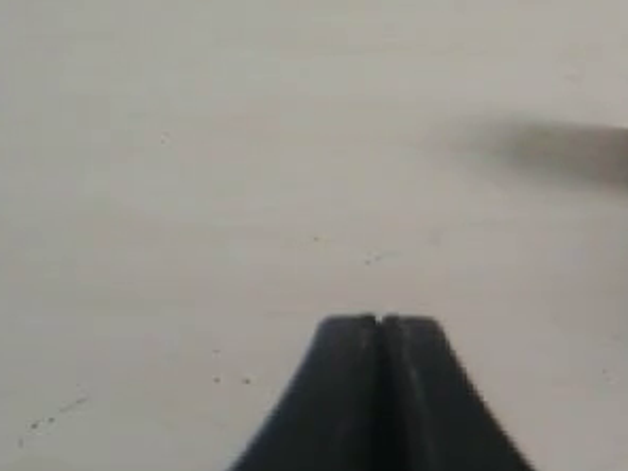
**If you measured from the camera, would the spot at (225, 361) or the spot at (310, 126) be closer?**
The spot at (225, 361), I think.

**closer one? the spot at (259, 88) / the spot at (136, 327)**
the spot at (136, 327)

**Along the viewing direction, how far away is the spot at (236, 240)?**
393mm from the camera.

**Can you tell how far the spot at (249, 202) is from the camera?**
Somewhere near 409mm.

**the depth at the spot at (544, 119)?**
I'd say 445mm.

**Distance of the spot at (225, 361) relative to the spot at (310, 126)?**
Looks like 130mm.

